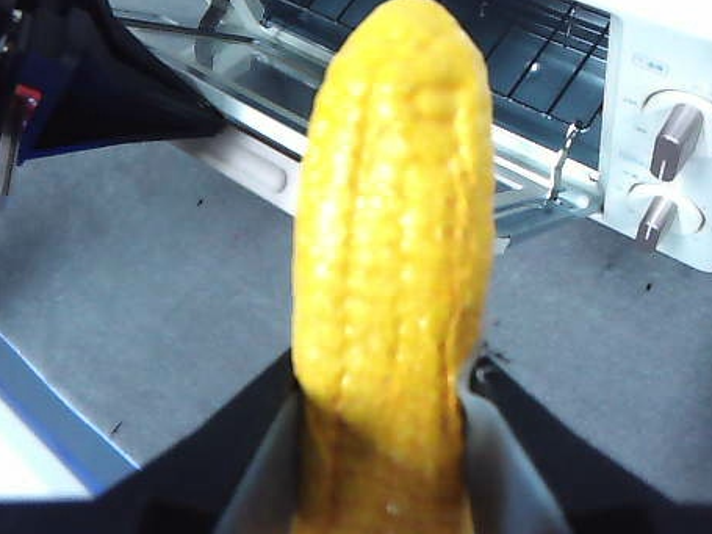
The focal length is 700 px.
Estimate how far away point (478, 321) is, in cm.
11.5
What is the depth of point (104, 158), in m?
0.53
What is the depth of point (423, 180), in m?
0.11
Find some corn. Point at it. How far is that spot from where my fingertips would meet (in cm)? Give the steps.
Where the fingertips would meet: pixel (384, 367), depth ≈ 13.4 cm
Corn: pixel (395, 226), depth ≈ 10.8 cm
Ahead = object depth - fingertip depth = 10.8 - 13.4 = -2.6 cm
Right of the fingertips ≈ 0.2 cm
Down from the fingertips ≈ -2.7 cm
Total distance = √(ahead² + right² + down²) = √((-2.6)² + 0.2² + (-2.7)²) = 3.8 cm
